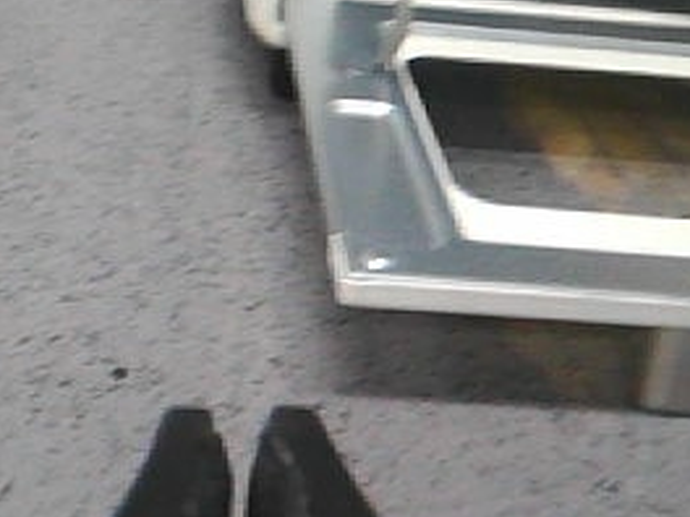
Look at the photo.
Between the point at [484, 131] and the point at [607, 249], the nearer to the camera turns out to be the point at [607, 249].
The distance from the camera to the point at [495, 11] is 40.9cm.
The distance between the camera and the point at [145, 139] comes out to 39.1cm.
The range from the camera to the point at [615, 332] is 33.3cm.
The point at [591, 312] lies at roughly 28.1cm from the camera.
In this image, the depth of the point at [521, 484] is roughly 27.6cm.
